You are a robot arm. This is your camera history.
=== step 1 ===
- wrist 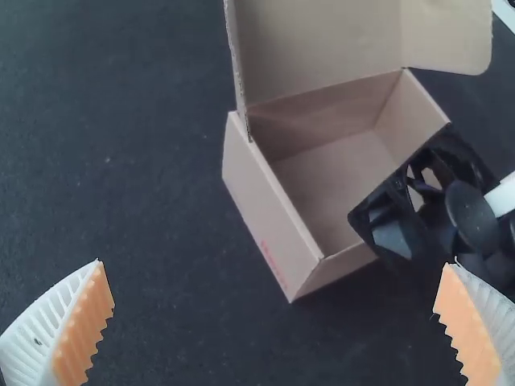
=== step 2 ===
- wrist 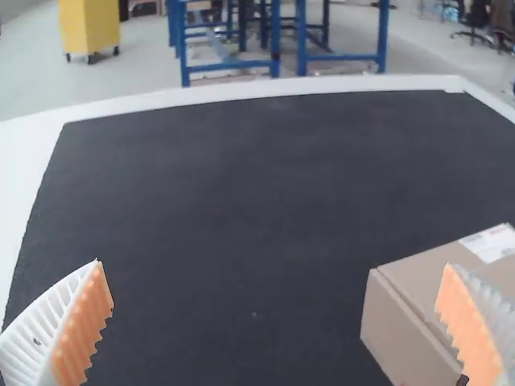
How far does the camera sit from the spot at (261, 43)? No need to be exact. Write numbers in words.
Three hundred seventy-two centimetres.
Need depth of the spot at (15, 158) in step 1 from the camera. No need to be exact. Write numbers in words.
Thirty-six centimetres.
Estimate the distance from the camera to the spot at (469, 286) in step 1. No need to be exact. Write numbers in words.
Eleven centimetres.
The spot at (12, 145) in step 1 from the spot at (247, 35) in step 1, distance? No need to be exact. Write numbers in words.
Twenty-seven centimetres.
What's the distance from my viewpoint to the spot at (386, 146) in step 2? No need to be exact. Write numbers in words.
Seventy-five centimetres.
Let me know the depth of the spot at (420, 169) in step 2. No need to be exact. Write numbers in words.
Sixty-nine centimetres.
